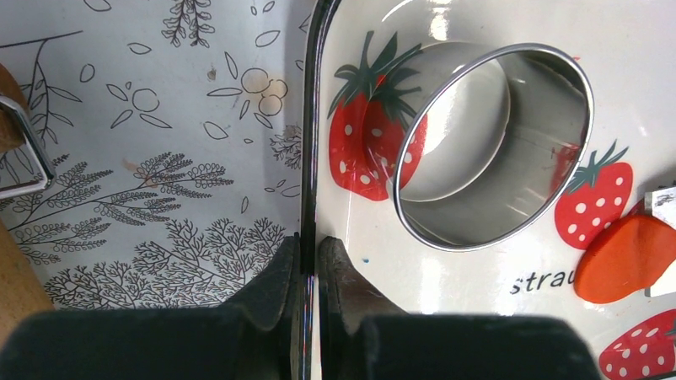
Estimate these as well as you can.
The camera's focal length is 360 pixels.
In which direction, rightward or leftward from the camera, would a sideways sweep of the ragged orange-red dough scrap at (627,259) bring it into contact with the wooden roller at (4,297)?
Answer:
leftward
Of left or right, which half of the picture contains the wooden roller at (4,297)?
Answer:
left
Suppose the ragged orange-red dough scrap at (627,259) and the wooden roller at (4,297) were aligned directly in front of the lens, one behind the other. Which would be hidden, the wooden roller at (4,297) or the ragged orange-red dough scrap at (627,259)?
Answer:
the ragged orange-red dough scrap
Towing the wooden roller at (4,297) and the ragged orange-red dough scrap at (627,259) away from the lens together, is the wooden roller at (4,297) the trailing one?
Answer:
yes
